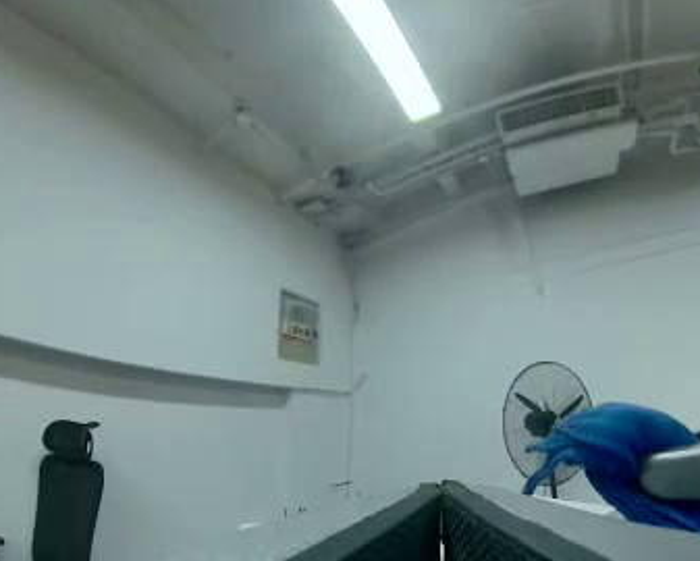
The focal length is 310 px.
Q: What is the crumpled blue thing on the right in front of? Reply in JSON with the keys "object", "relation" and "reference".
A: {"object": "blue thing", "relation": "in front of", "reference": "fan"}
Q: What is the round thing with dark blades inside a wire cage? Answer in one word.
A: Fan
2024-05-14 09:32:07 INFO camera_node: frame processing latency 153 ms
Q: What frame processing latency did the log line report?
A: 153 ms
Q: How far apart, point to point, are the blue cloth at pixel column 615, row 445 and the point at column 279, row 275? Reply in plain English.
A: roughly 8.4 feet
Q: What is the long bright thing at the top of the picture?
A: It is a ceiling light that is switched on.
Q: What's the camera depth reading for the point at column 674, row 256? Reply in plain English.
A: The depth is 5.2 feet.
Q: What is the depth value of the point at column 225, row 246? Reply in plain English.
A: Estimated at 7.3 feet.
Q: Guess how far the blue cloth at pixel column 615, row 445 is from the lens. Reply in plain English.
A: That's 0.4 feet.
